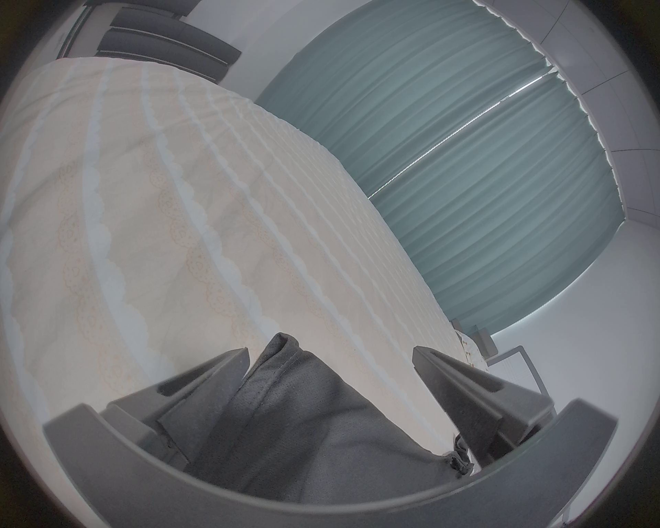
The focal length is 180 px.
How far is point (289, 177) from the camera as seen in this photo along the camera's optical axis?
1.059ft

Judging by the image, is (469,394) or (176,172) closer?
(469,394)

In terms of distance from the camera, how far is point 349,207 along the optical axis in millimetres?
539

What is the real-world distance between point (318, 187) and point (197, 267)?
1.220ft

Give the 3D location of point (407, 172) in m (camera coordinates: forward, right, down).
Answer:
(1.189, 0.596, -0.691)

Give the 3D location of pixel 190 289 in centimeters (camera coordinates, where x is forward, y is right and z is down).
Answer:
(10.1, -9.2, 1.7)

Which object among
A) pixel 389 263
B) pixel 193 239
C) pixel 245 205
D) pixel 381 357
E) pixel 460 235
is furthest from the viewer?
pixel 460 235

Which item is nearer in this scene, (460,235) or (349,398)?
(349,398)

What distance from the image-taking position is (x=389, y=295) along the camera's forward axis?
38.7 cm

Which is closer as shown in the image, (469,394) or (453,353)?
(469,394)

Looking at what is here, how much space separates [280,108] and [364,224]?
5.706 ft

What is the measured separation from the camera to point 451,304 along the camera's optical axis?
1.371m

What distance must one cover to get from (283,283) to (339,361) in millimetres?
97

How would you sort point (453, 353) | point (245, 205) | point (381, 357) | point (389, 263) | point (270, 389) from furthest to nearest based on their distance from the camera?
point (453, 353) > point (389, 263) > point (381, 357) > point (245, 205) > point (270, 389)

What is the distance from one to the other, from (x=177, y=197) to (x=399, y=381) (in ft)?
1.142

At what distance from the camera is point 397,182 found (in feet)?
4.069

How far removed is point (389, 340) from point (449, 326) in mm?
981

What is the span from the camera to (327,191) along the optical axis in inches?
17.96

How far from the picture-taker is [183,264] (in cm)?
10.4

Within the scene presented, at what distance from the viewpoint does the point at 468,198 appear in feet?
3.526

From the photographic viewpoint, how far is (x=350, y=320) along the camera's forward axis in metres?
0.223

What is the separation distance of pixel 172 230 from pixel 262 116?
543 mm

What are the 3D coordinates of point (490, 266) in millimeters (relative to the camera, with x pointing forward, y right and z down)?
(1145, 1317, 15)
